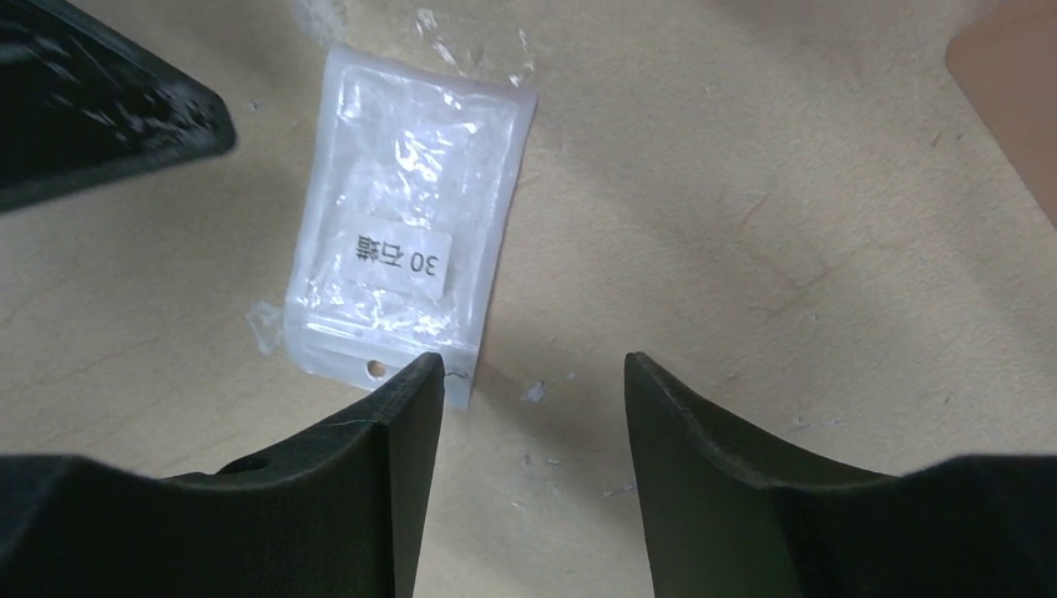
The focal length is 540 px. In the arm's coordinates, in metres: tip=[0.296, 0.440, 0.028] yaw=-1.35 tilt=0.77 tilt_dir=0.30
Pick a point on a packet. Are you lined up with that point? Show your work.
Packet: pixel (401, 242)
Where the gripper would land if it went straight down: (536, 352)
Offset right in the picture ~ -0.039 m
Offset up in the picture ~ 0.033 m
Picture right, in the arm's axes = (cos(yaw), sin(yaw)) = (cos(-1.35), sin(-1.35)) = (0.219, -0.976)
Picture up, in the arm's axes = (-sin(yaw), cos(yaw)) = (0.976, 0.219)
Move = offset right * picture right + offset up * picture up = -0.039 * (0.219, -0.976) + 0.033 * (0.976, 0.219) = (0.024, 0.045) m
New position = tip + move = (0.296, 0.440) + (0.024, 0.045) = (0.320, 0.485) m
Distance to move = sqrt(0.024**2 + 0.045**2) = 0.051 m
Lined up (within 0.02 m)? 0.051 >= 0.02, so no
